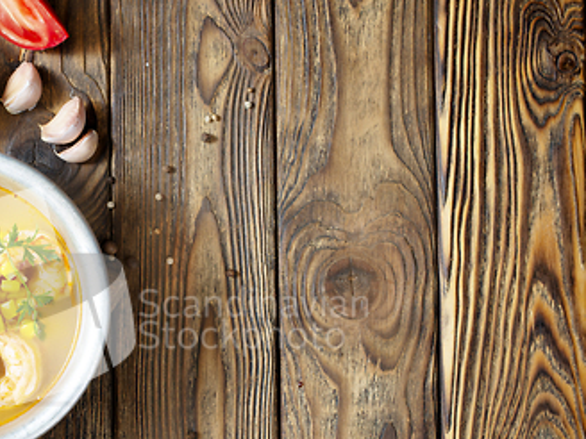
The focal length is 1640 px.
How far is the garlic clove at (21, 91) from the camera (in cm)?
101.9
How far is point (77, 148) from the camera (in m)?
1.020
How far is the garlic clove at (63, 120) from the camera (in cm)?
101.6
